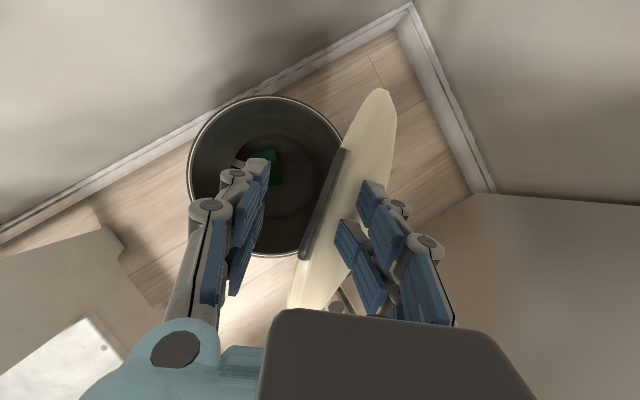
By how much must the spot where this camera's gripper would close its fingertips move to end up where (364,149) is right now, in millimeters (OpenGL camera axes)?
(36, 45, -25)

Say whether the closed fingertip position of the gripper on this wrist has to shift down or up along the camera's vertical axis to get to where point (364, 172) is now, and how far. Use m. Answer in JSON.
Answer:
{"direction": "up", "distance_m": 0.030}

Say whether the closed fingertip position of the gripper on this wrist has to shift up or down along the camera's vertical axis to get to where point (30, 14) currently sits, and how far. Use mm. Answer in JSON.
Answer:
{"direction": "up", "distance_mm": 159}

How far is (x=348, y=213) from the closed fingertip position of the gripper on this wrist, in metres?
0.033

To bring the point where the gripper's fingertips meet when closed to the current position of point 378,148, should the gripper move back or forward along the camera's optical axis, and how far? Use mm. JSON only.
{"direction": "forward", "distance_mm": 36}

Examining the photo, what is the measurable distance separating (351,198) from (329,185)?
33mm

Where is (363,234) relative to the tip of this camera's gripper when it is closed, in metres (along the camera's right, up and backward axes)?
(0.032, -0.010, -0.006)

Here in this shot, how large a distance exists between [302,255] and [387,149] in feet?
0.373

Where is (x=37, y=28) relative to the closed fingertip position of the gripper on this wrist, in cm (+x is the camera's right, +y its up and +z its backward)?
(-23.5, 15.7, -6.8)

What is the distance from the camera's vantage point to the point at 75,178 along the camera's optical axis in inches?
21.33

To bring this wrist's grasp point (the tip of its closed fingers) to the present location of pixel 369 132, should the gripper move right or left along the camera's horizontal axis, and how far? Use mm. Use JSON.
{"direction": "right", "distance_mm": 40}

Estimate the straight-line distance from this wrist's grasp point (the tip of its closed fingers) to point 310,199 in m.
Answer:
0.575

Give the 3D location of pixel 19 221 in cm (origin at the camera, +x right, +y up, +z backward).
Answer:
(-66.9, -4.8, -57.0)

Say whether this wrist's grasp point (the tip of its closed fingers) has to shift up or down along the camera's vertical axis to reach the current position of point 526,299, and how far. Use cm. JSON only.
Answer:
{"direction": "down", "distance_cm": 14.3}

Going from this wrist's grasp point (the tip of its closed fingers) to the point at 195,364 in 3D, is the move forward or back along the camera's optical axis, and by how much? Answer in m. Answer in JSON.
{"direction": "back", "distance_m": 0.105}

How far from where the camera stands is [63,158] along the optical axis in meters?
0.439

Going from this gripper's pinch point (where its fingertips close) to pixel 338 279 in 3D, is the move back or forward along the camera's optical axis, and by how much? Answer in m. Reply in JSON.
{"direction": "forward", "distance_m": 0.064}

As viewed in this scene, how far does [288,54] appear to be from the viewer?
1.805 ft

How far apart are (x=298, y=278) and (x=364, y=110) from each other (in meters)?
0.128

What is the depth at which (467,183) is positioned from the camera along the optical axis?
833mm
